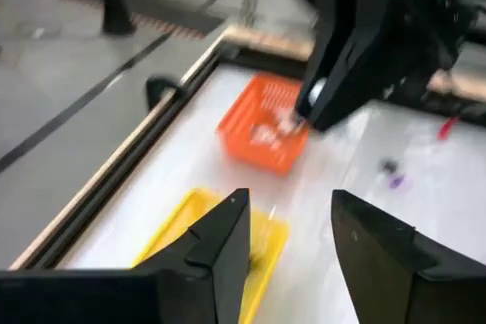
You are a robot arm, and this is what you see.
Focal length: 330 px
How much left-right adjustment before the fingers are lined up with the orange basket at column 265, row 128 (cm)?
0.7 centimeters to the left
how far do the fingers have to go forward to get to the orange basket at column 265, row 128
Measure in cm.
Around 37.5 centimeters
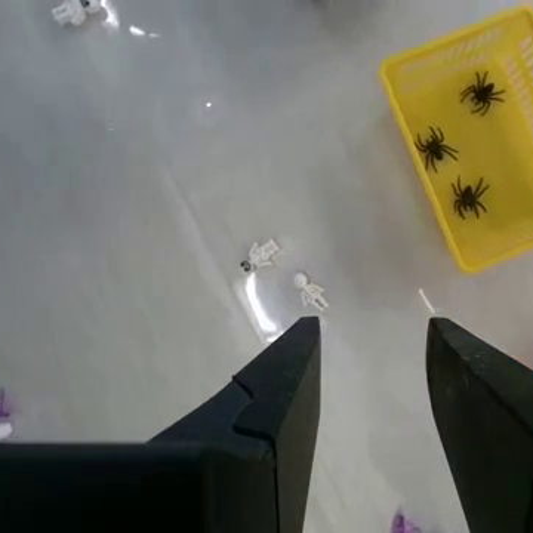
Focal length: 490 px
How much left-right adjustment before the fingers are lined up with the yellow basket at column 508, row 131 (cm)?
11.9 centimeters to the right
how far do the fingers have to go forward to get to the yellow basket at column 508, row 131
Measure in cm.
Around 28.6 centimeters
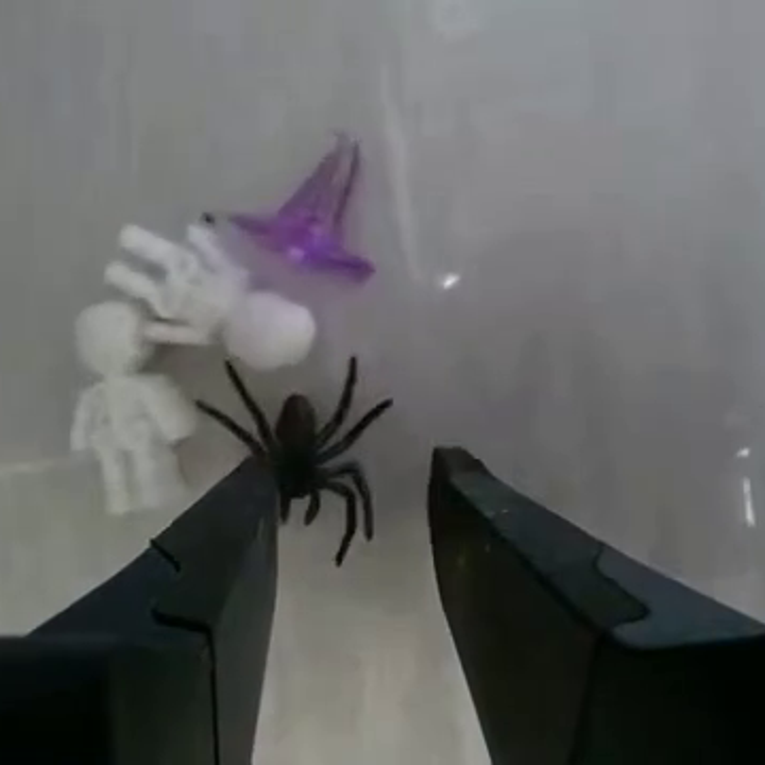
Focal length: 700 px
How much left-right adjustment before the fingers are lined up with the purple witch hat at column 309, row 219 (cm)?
1.0 centimeters to the left
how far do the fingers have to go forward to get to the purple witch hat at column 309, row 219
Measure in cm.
Around 1.4 centimeters
